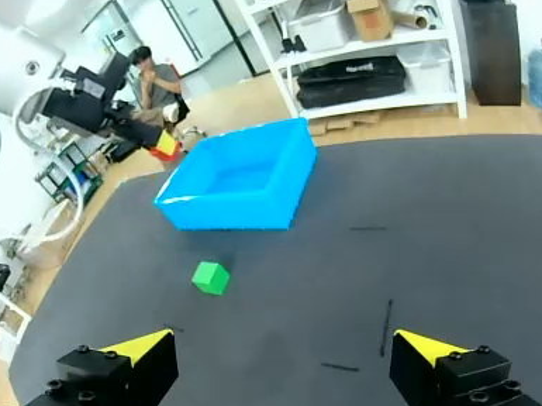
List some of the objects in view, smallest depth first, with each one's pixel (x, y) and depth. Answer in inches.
- green cube: [211, 278]; 13.8 in
- blue plastic bin: [255, 178]; 19.8 in
- black cabinet: [492, 33]; 44.0 in
- white metal shelf: [403, 35]; 49.0 in
- white metal shelf: [406, 99]; 62.5 in
- black bag: [351, 81]; 65.3 in

